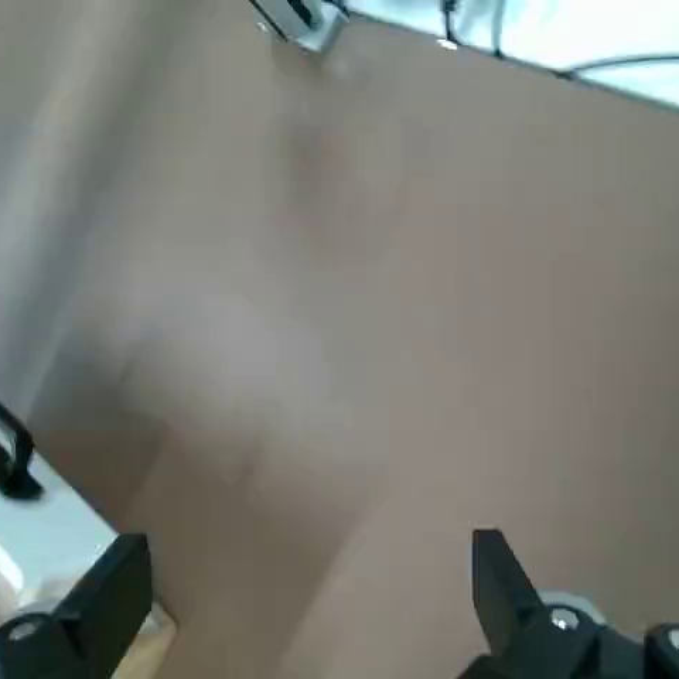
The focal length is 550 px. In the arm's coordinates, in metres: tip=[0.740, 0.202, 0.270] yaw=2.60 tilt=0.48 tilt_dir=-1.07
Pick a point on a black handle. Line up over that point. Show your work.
Black handle: at (2, 463)
Going straight down, the gripper lands at: (487, 456)
Offset right in the picture ≈ -0.312 m
Offset up in the picture ≈ -0.002 m
Picture right, in the arm's axes = (cos(yaw), sin(yaw)) = (cos(2.60), sin(2.60)) = (-0.857, 0.516)
Picture up, in the arm's axes = (-sin(yaw), cos(yaw)) = (-0.516, -0.857)
Move = offset right × picture right + offset up × picture up = -0.312 × (-0.857, 0.516) + (-0.002) × (-0.516, -0.857) = (0.268, -0.159) m
New position = tip + move = (0.740, 0.202) + (0.268, -0.159) = (1.008, 0.043) m
Length of the move = √(0.268² + (-0.159)²) = 0.312 m
Lined up to begin with (within 0.02 m)? 0.312 ≥ 0.02, so no
